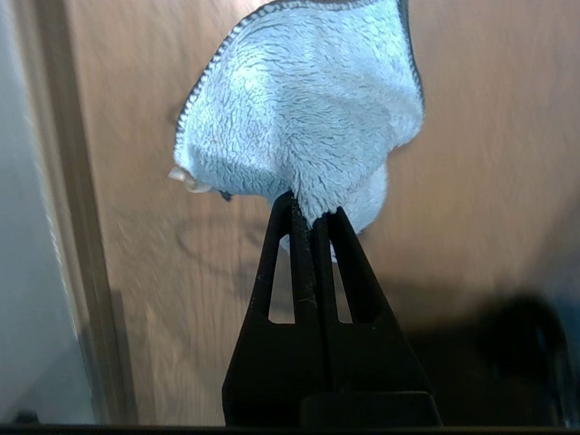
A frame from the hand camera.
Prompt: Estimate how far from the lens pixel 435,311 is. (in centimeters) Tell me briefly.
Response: The photo places pixel 435,311 at a depth of 57.0 cm.

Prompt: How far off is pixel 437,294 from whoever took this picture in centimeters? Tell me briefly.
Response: Pixel 437,294 is at a depth of 55.5 cm.

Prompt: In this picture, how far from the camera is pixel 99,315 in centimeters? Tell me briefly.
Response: Looking through the camera, pixel 99,315 is about 56.7 cm away.

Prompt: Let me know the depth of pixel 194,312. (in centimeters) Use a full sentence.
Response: The distance between the camera and pixel 194,312 comes out to 59.8 cm.

